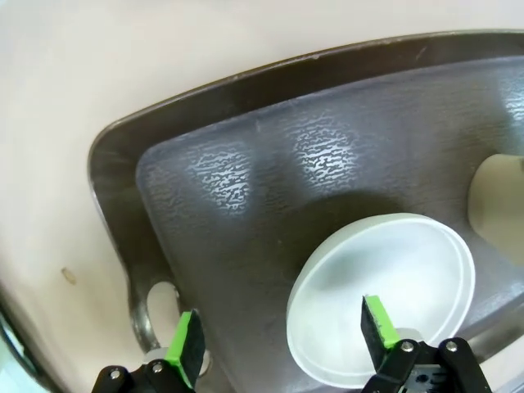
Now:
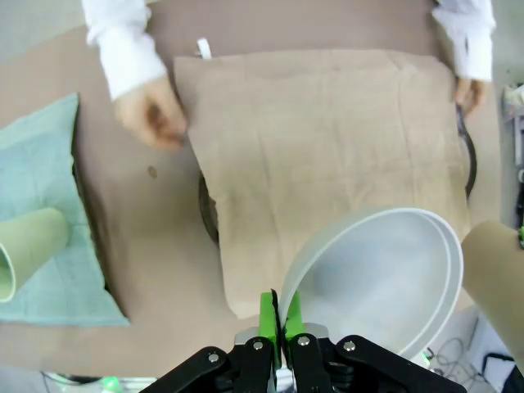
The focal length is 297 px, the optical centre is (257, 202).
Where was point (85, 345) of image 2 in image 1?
out of view
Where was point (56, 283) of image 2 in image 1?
out of view
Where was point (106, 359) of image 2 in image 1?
out of view
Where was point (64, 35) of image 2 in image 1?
out of view
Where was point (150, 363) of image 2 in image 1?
out of view
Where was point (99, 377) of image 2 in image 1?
out of view
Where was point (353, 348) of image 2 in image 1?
on the gripper
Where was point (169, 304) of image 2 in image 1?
out of view
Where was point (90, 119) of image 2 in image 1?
out of view
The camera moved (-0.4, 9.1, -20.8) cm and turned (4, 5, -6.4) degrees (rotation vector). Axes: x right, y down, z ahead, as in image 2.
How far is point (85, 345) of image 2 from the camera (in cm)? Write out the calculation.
In image 1: out of view, so can't triangulate
Depth by eye ≈ 40.4 cm
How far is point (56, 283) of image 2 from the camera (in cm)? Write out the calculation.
In image 1: out of view, so can't triangulate
Depth by eye ≈ 35.6 cm
